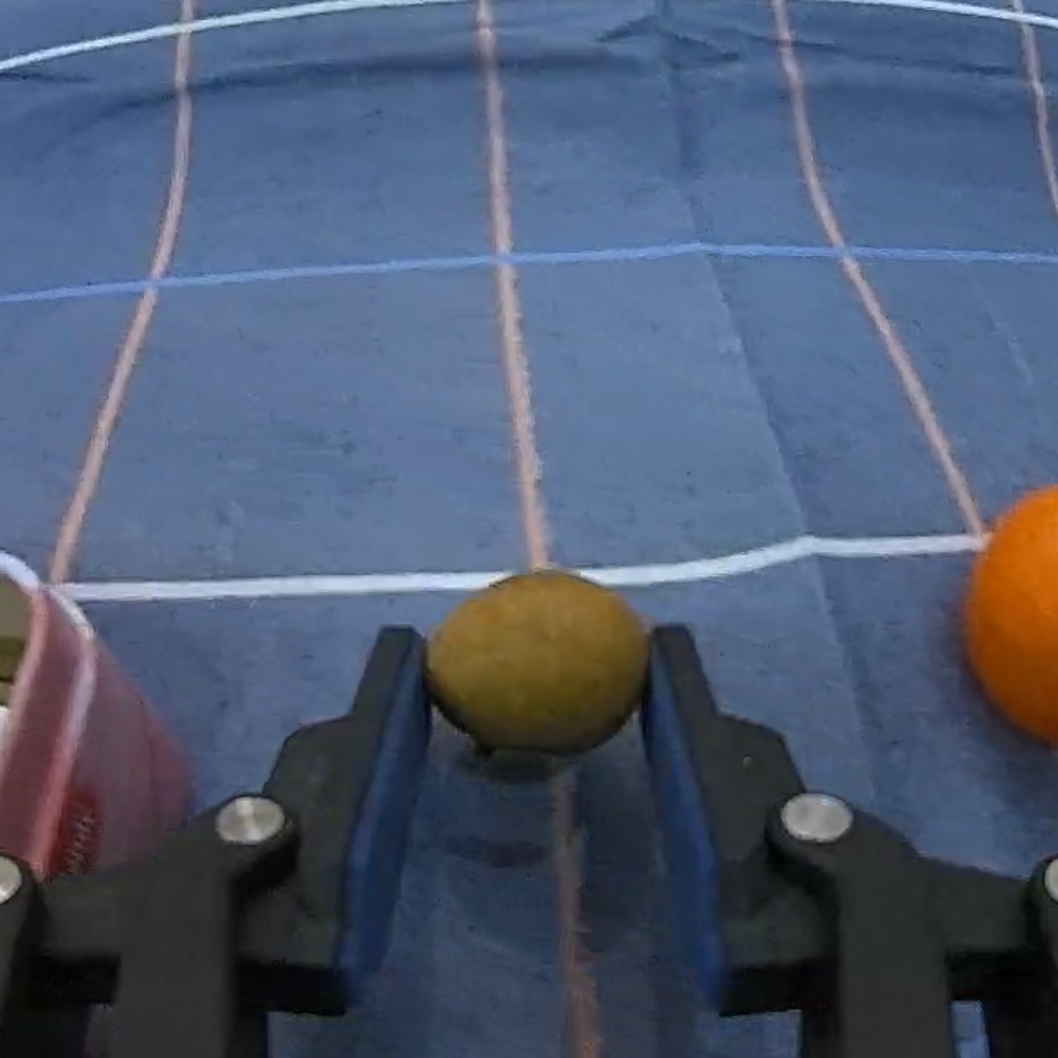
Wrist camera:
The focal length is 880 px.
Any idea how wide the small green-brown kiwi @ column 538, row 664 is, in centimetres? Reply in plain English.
The real width of the small green-brown kiwi @ column 538, row 664 is roughly 2.8 centimetres.
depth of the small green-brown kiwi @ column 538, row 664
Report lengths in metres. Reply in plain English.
The camera sees the small green-brown kiwi @ column 538, row 664 at a depth of 0.106 metres.
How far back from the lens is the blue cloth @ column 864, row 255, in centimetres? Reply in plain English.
The blue cloth @ column 864, row 255 appears at a camera distance of 21.9 centimetres.
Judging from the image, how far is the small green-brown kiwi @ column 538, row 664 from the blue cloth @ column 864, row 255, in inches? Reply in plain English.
The distance from the small green-brown kiwi @ column 538, row 664 to the blue cloth @ column 864, row 255 is 6.3 inches.
